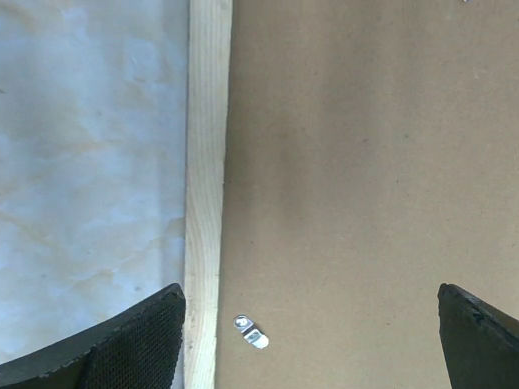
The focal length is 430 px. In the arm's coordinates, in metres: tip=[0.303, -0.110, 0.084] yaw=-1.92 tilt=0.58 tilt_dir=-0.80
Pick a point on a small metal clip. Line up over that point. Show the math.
Small metal clip: pixel (253, 335)
Going straight down, the gripper lands at: (272, 231)
Gap right in the picture ≈ -0.011 m
Gap up in the picture ≈ -0.059 m
Picture right, in the arm's axes = (cos(yaw), sin(yaw)) = (cos(-1.92), sin(-1.92)) = (-0.342, -0.940)
Picture up, in the arm's axes = (-sin(yaw), cos(yaw)) = (0.940, -0.342)
Move = gap right · picture right + gap up · picture up = -0.011 · (-0.342, -0.940) + (-0.059) · (0.940, -0.342) = (-0.052, 0.031) m
Target = tip + move = (0.303, -0.110) + (-0.052, 0.031) = (0.251, -0.079) m
Length of the move = √((-0.052)² + 0.031²) = 0.061 m
Lined up to begin with (within 0.02 m)? 0.061 ≥ 0.02, so no
